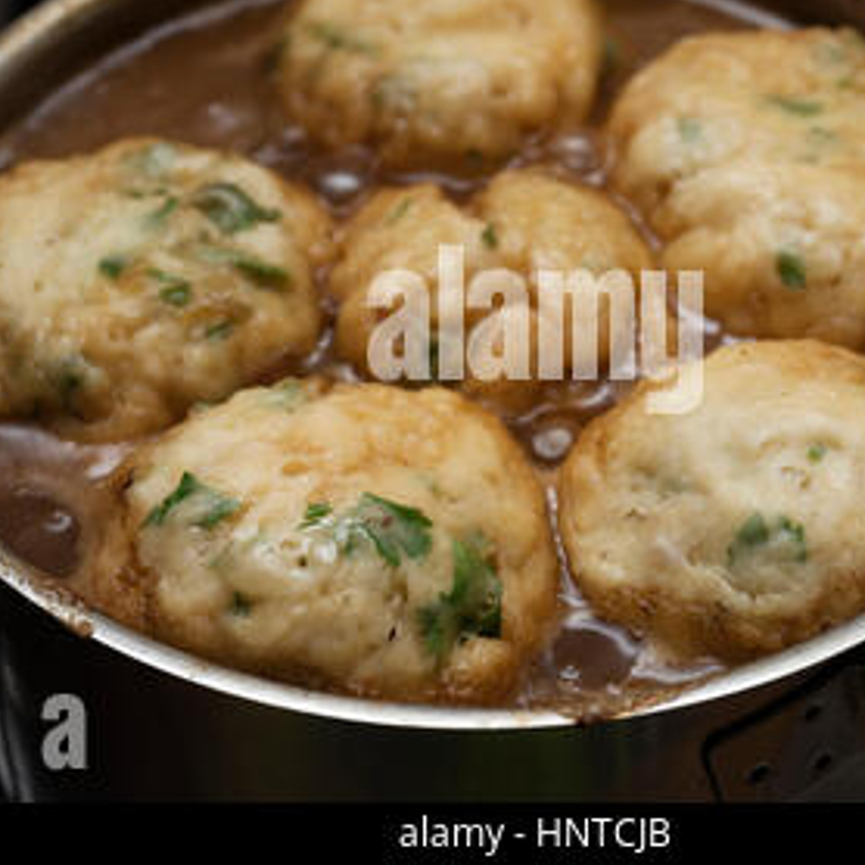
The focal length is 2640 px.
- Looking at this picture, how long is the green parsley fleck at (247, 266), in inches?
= 0.6
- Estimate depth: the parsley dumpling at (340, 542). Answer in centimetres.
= 40.5
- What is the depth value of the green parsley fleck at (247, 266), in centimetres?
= 44.8
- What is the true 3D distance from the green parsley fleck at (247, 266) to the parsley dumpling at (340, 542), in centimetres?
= 6.5
